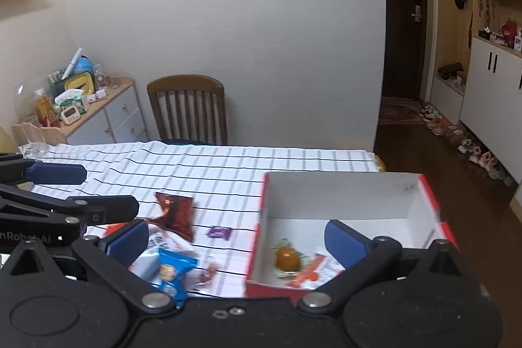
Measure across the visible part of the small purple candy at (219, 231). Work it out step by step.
Physical size ≈ 4.0 cm
Edge pixels: (208, 230), (231, 234)
Size in the image = √((231 − 208)² + (234 − 230)²) = 23 px
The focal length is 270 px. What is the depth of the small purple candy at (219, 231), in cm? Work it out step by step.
Distance from the camera = focal length × physical size / size in the image = 270 × 4.0 / 23 = 47.0 cm
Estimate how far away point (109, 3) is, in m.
1.078
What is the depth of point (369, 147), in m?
1.321
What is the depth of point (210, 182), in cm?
58.4
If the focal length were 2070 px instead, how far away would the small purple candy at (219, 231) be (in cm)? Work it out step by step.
Distance from the camera = focal length × physical size / size in the image = 2070 × 4.0 / 23 = 360.0 cm
